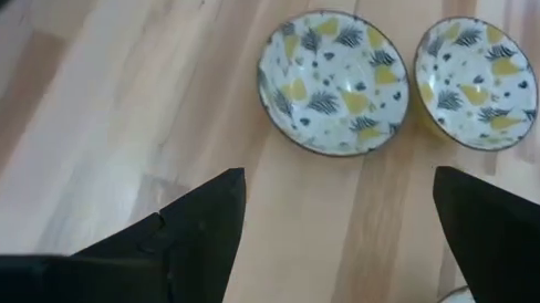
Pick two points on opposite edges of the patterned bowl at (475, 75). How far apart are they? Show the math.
Physical size ≈ 10.4 cm
Opposite edges: (417, 84), (536, 84)
Size in pixels = 536 − 417 = 119 px
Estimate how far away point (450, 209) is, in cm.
9.6
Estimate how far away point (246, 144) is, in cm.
30.4
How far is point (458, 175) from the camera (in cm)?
9.8
